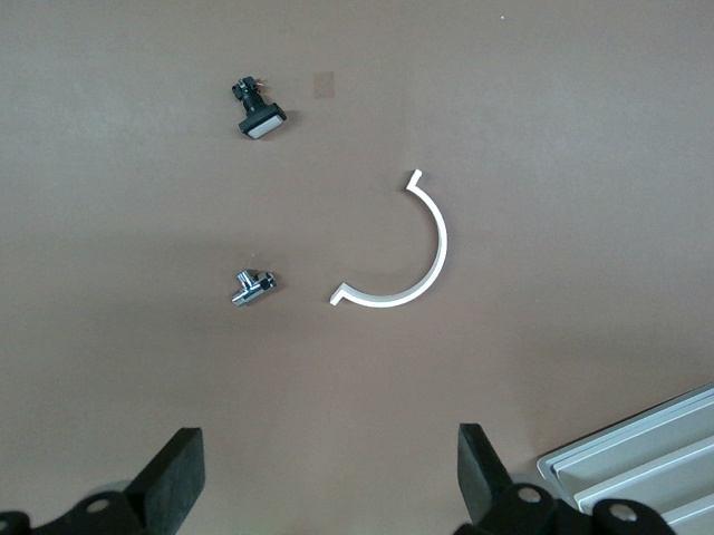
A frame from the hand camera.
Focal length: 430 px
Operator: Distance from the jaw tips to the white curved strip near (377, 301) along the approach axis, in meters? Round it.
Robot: 0.39 metres
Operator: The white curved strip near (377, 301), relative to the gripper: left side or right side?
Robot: right
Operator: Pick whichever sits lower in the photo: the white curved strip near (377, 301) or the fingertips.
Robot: the fingertips
